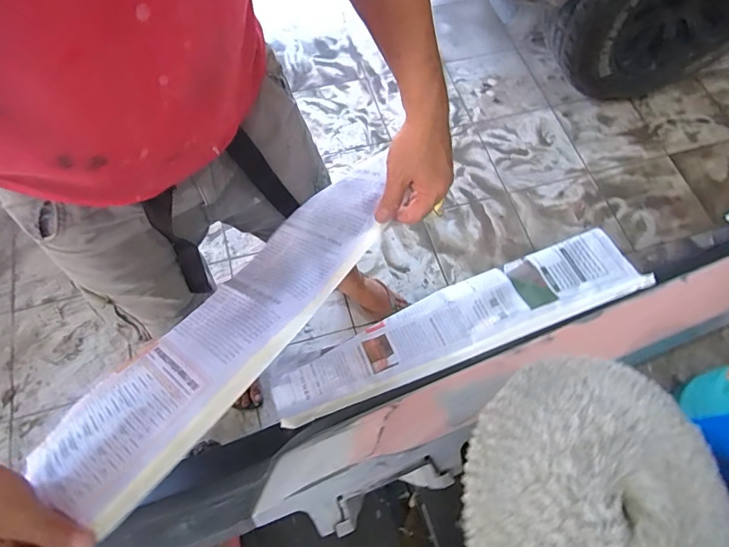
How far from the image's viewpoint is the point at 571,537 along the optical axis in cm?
33.9

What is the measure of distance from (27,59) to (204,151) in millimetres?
202

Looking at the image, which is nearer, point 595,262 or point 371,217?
point 371,217

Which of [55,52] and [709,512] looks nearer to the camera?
[55,52]

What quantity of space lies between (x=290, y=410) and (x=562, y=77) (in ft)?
5.451

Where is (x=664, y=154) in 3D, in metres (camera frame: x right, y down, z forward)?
(1.067, -0.425, 1.592)

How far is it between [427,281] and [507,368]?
799mm

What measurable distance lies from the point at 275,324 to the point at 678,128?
1.840m

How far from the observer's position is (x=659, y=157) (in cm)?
159.7

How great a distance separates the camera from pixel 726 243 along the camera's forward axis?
2.301 feet

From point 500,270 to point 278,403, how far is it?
371 mm

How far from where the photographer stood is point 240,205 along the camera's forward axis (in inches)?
25.33

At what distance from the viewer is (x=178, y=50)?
0.935 ft

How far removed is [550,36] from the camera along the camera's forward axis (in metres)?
1.445

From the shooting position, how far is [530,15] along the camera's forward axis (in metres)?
1.760

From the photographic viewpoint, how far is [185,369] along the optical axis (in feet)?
1.491

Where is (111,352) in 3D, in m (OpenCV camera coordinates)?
(-0.704, 0.221, 1.244)

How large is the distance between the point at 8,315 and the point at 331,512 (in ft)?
4.133

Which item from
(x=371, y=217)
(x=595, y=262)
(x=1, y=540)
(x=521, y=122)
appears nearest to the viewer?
(x=1, y=540)

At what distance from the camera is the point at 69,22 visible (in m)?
0.220

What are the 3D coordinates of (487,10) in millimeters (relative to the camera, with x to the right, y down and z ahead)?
(495, -1056, 1792)

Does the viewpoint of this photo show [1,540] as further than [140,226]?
No

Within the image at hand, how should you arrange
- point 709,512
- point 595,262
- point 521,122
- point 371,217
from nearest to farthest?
point 709,512, point 371,217, point 595,262, point 521,122
